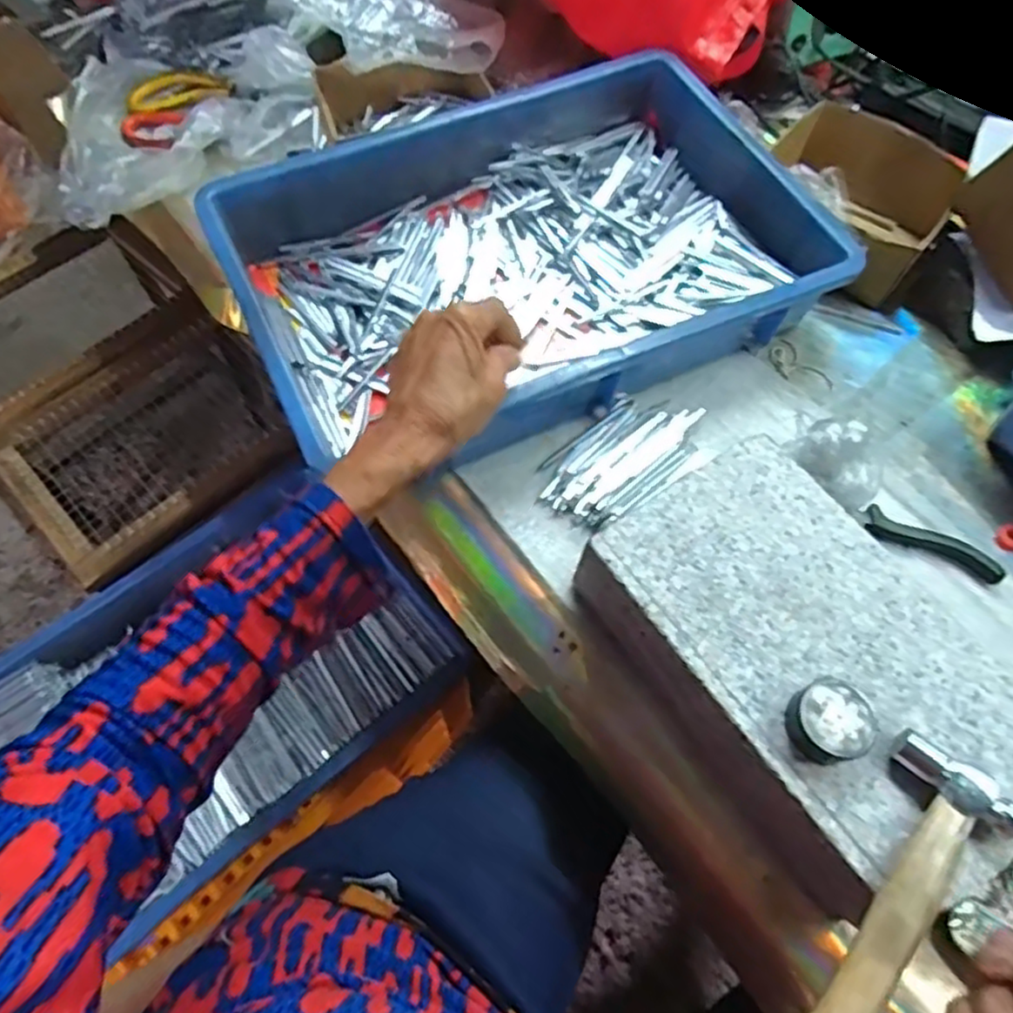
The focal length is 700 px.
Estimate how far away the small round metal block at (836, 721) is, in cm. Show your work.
Edge pixels: (784, 721), (877, 721)
Actual size ≈ 4.7 cm
Size in the image = 877 - 784 = 93 px
Depth = focal length * actual size / size in the image = 700 * 4.7 / 93 = 35.4 cm
